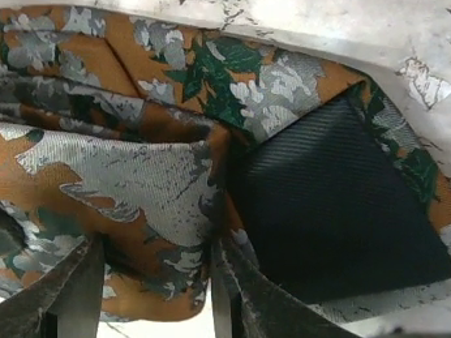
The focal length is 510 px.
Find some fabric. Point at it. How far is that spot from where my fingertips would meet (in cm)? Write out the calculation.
Where the fingertips would meet: at (158, 247), depth ≈ 14.9 cm
Fabric: at (84, 120), depth ≈ 15.1 cm
Forward = object depth − fingertip depth = 15.1 − 14.9 = 0.2 cm
Right of the fingertips ≈ -2.2 cm
Down from the fingertips ≈ -3.7 cm
Distance = √(forward² + right² + down²) = √(0.2² + (-2.2)² + (-3.7)²) = 4.3 cm
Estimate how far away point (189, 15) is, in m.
0.14
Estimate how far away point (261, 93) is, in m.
0.12
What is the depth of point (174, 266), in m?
0.14
